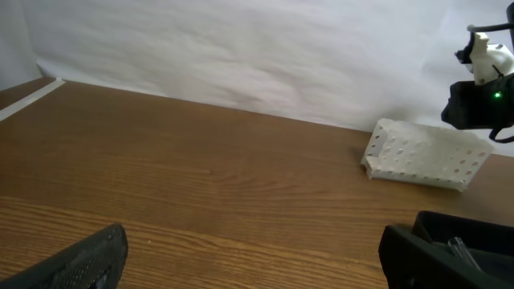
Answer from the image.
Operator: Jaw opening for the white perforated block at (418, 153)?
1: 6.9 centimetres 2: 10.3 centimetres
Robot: 2
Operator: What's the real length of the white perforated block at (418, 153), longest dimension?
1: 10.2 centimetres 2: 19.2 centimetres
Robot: 2
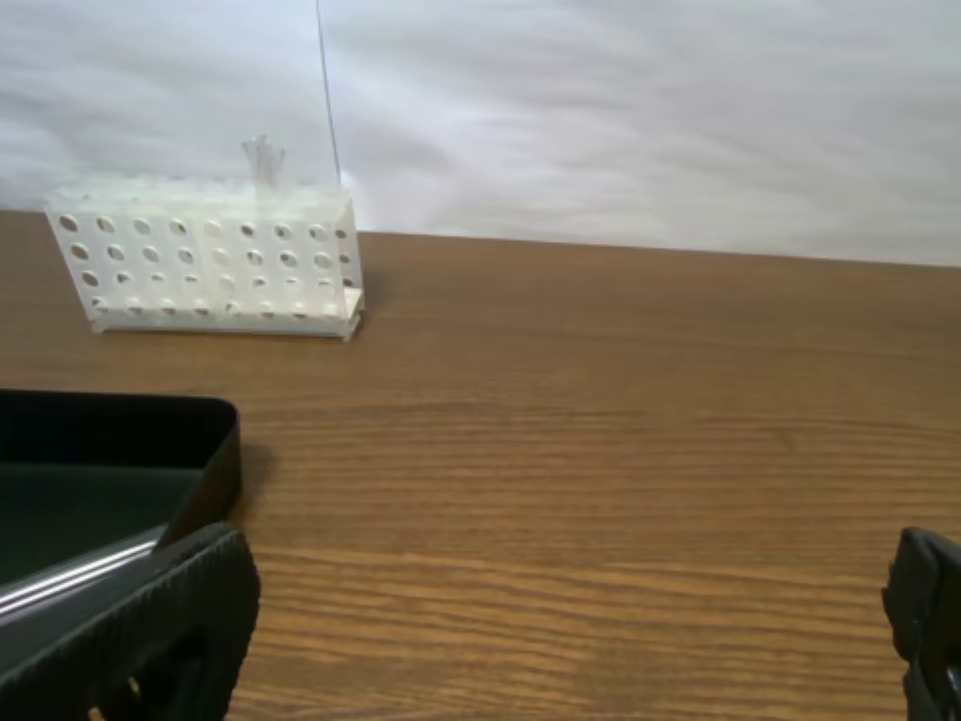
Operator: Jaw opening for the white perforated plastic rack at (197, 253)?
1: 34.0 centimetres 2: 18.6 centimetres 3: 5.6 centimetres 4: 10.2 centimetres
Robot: 4
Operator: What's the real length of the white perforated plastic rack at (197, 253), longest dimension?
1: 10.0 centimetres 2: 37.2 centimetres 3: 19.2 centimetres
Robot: 3
